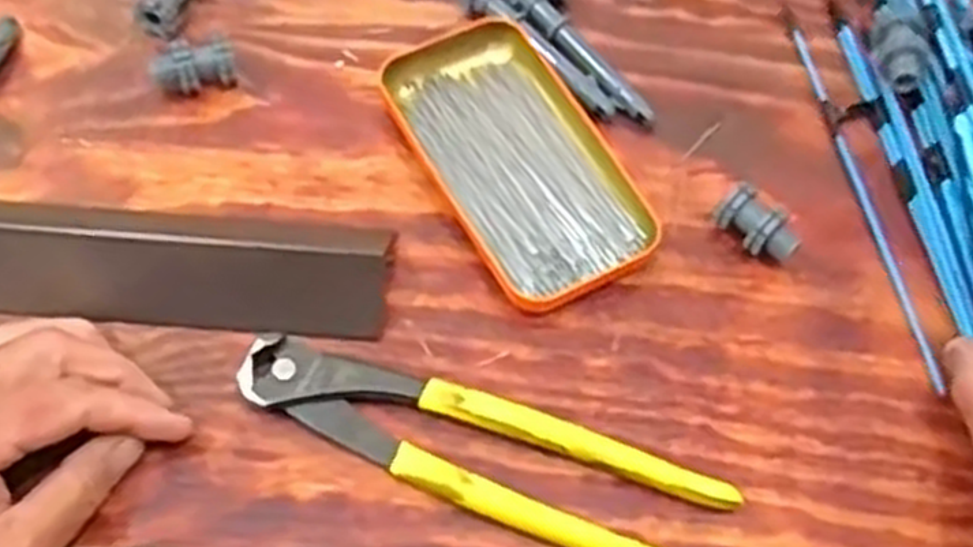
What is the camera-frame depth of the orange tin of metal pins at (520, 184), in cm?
48.6
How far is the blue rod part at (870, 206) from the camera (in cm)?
51.0
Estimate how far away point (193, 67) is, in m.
0.487
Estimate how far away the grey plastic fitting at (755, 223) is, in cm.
48.4
